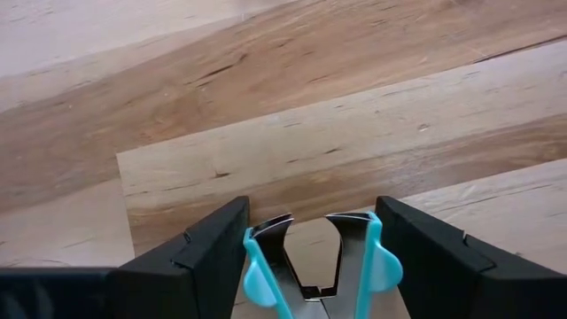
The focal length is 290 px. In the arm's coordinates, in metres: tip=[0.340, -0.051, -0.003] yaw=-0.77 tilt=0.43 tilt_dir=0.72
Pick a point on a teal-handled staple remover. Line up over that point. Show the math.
Teal-handled staple remover: pixel (354, 265)
Where the gripper would land: (312, 212)
Error right in the picture ~ 0.010 m
Error up in the picture ~ -0.013 m
Picture right, in the arm's axes = (cos(yaw), sin(yaw)) = (cos(-0.77), sin(-0.77)) = (0.718, -0.696)
Picture up, in the arm's axes = (-sin(yaw), cos(yaw)) = (0.696, 0.718)
Move = error right * picture right + error up * picture up = 0.010 * (0.718, -0.696) + (-0.013) * (0.696, 0.718) = (-0.002, -0.016) m
Target = tip + move = (0.340, -0.051) + (-0.002, -0.016) = (0.338, -0.067) m
Length of the move = sqrt((-0.002)**2 + (-0.016)**2) = 0.016 m
Lined up before the move (within 0.02 m)? 0.016 < 0.02, so yes
